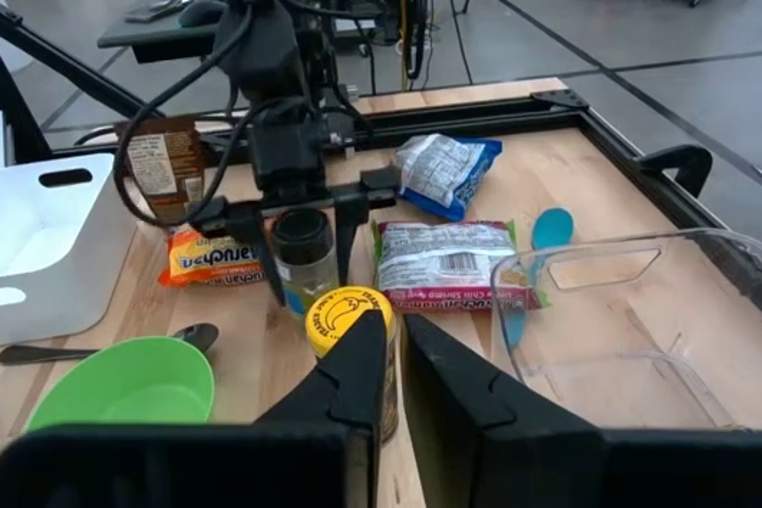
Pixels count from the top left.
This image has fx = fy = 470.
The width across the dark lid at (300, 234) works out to 42mm.
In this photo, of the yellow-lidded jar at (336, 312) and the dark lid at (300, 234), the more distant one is the dark lid.
